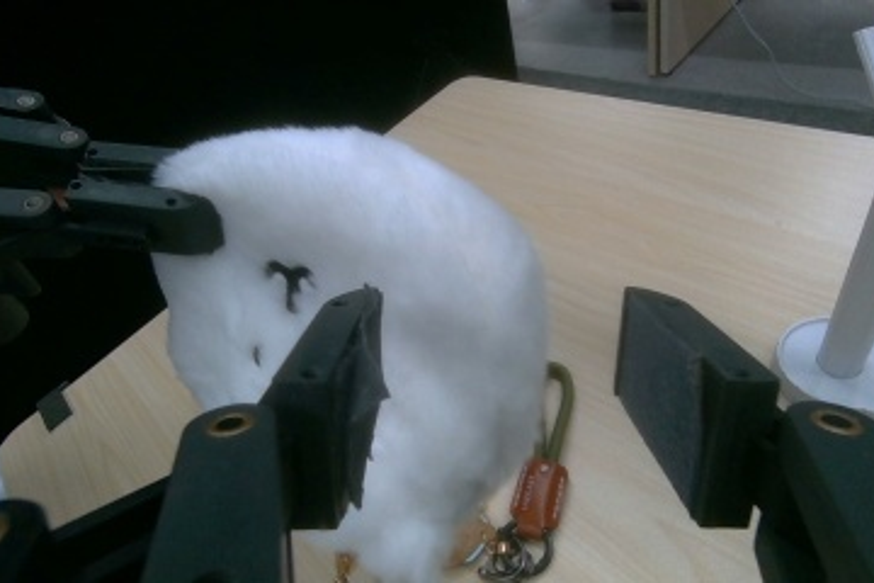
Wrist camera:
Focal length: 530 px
Input: From the image, estimate how long the orange tag located at <537, 499> really is.
Output: 3.9 cm, roughly.
Input: Width of the orange tag located at <537, 499> please.
Output: About 2.3 cm across.
Input: Let me know the depth of the orange tag located at <537, 499>.
Output: Roughly 26.8 cm.
